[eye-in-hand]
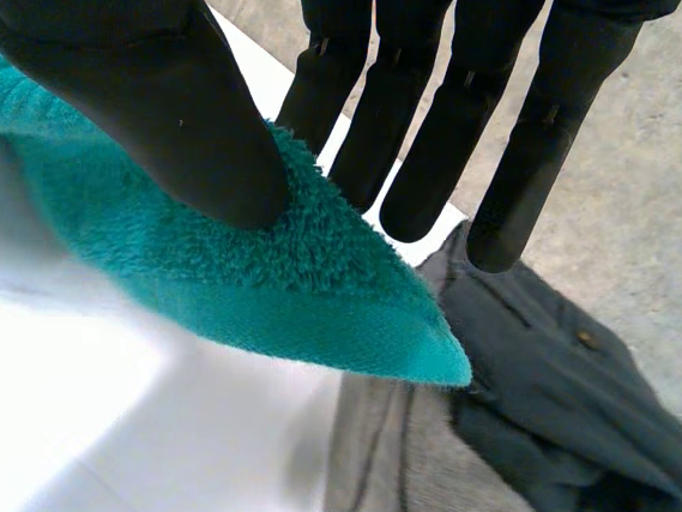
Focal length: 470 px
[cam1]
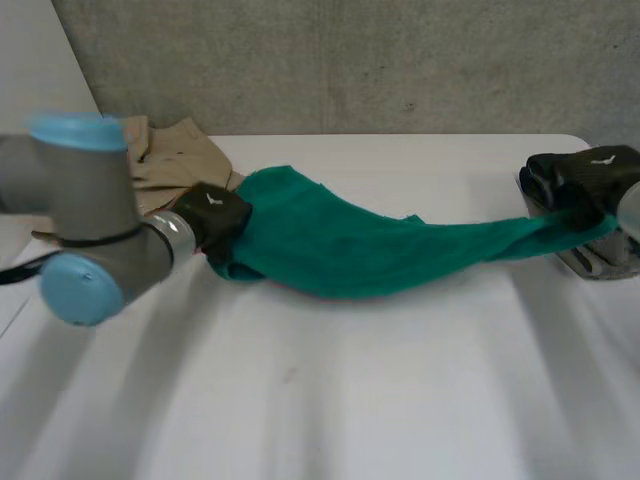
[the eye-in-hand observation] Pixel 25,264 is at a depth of 24.6 centimetres.
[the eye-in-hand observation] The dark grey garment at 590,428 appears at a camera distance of 23.0 centimetres.
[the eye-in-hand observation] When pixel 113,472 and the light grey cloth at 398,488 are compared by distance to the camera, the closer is pixel 113,472.
